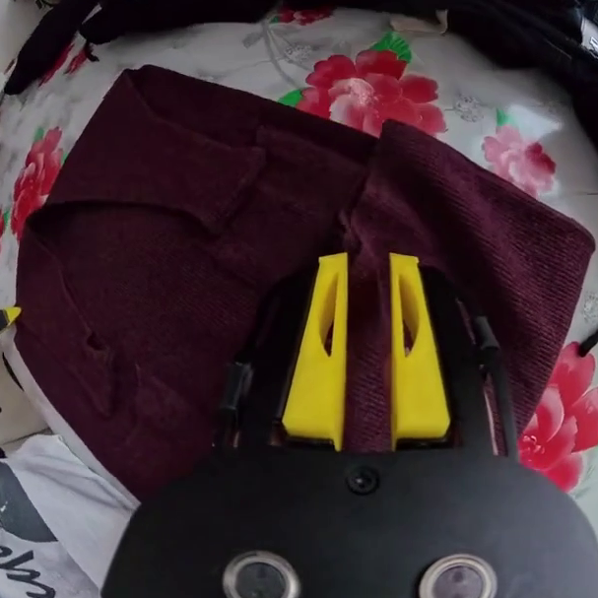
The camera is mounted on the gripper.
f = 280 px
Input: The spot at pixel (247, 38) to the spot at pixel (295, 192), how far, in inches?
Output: Around 9.0 in, point to point.
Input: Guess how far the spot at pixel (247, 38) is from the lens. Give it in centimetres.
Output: The camera is 23.3 cm from the spot at pixel (247, 38).
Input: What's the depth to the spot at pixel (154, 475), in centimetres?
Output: That's 24.2 cm.
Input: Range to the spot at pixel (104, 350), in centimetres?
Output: The spot at pixel (104, 350) sits about 25.0 cm away.
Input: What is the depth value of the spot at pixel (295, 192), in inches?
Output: About 8.2 in.
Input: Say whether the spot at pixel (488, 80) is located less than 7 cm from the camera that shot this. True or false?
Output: False
